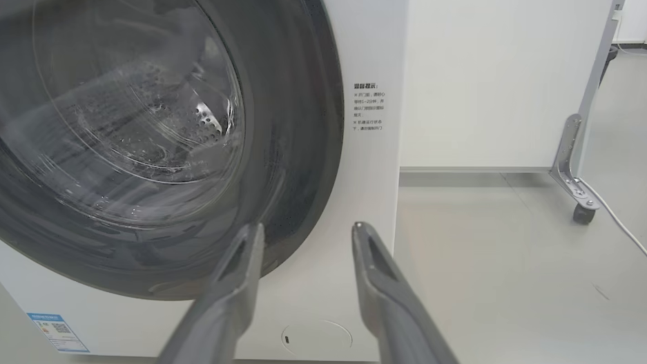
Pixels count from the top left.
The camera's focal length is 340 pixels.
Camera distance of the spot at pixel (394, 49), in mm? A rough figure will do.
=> Roughly 286 mm.
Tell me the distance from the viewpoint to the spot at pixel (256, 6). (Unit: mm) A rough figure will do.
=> 259 mm or so.
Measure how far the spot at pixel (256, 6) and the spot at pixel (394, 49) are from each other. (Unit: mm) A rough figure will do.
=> Looks like 115 mm.
